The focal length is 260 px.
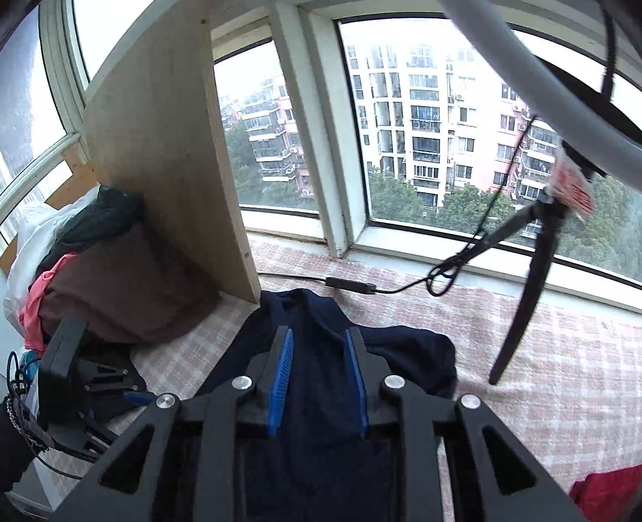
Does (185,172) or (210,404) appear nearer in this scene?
(210,404)

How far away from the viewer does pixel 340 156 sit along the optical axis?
30.0cm

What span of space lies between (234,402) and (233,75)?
425 millimetres

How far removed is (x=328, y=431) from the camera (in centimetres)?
19.6

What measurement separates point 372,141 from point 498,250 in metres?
0.226

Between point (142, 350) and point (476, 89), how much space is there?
0.562 m

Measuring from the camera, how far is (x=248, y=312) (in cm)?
32.6

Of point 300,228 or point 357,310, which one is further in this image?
point 300,228

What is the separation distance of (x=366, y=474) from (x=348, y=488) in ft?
0.067

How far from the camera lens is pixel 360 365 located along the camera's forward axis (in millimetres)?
89

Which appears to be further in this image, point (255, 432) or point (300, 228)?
point (300, 228)

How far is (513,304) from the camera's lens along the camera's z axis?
0.248 metres

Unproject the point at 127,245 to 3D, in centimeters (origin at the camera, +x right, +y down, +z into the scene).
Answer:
(-29.8, -2.6, 31.6)

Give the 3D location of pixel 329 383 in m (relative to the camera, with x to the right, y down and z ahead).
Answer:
(0.009, 0.119, 0.231)

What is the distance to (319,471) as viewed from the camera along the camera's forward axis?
169 millimetres

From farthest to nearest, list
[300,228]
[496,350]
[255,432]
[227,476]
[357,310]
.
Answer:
[300,228] → [357,310] → [496,350] → [255,432] → [227,476]

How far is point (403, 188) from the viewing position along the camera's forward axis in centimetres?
34.1

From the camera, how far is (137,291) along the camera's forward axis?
298mm

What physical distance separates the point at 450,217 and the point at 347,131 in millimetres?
184

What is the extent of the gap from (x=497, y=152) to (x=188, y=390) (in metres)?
0.471

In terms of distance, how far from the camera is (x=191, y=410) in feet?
0.215

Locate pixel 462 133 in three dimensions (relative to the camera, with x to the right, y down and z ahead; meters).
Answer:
(0.170, -0.154, 0.249)

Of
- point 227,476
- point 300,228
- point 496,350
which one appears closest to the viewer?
point 227,476
